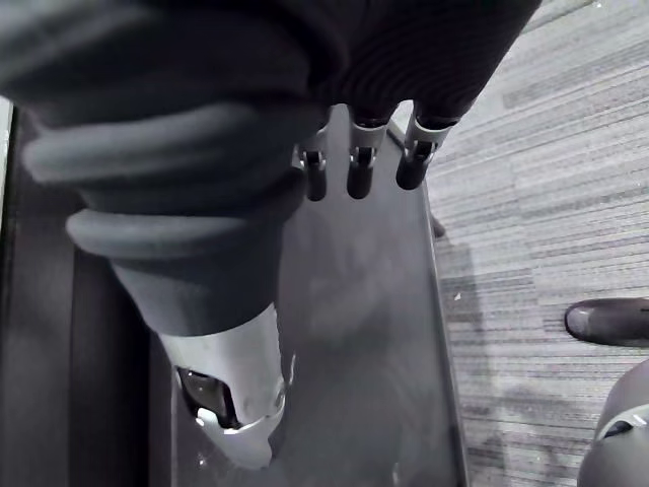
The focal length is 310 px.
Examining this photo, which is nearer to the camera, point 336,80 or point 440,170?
point 336,80

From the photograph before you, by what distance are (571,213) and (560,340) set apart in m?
0.21

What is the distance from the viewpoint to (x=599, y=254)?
0.48 metres

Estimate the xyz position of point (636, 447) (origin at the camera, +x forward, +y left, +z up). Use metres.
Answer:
(0.140, -0.153, -0.092)

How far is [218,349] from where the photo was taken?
2.68 inches

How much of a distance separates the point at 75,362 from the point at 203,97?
63 millimetres

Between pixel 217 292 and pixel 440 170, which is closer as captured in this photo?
pixel 217 292

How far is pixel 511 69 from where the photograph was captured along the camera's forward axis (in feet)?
1.92

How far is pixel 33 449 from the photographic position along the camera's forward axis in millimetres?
59

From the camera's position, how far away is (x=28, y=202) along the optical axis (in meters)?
0.06

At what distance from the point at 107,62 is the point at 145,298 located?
0.133 ft

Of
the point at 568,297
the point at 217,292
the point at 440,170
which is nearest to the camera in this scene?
the point at 217,292

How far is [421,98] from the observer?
3.30 inches

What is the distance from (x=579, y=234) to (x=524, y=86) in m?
0.29

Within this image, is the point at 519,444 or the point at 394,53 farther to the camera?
the point at 519,444

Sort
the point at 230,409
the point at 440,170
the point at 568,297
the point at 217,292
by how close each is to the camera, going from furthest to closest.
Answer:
the point at 440,170 → the point at 568,297 → the point at 230,409 → the point at 217,292

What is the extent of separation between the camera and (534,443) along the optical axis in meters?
0.50

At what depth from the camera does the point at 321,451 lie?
0.482ft

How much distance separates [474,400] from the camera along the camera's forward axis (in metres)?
0.56

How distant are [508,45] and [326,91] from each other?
4.5 cm

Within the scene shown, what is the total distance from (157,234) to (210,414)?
0.177ft

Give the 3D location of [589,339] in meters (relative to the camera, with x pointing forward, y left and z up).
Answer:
(0.472, -0.425, -0.130)

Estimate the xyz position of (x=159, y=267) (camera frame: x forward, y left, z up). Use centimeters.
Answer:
(5.5, 2.8, -0.2)
